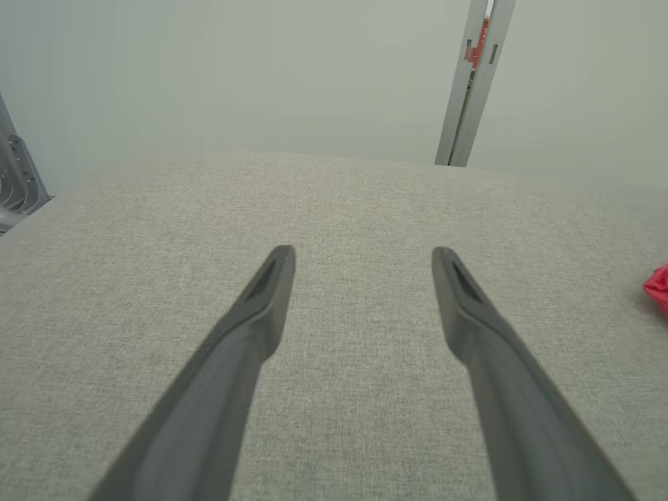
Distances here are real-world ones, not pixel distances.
**So how far is the spot at pixel (328,91) from the spot at pixel (319,407)?**
65.9 centimetres

**which of the spot at pixel (243,332) and the spot at pixel (464,225) does the camera see from farther away**
the spot at pixel (464,225)

**What is the distance between the camera and the spot at pixel (328,91)?**
69.6 centimetres

